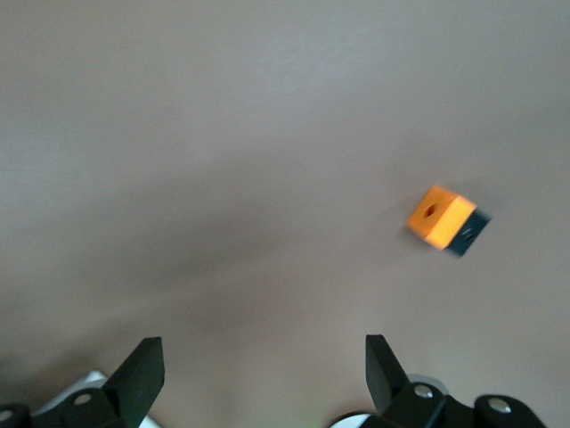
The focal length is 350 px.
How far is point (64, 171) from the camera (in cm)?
50.1
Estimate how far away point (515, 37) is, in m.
0.48
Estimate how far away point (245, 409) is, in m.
0.64
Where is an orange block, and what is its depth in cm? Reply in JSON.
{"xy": [442, 213], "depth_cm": 48.4}
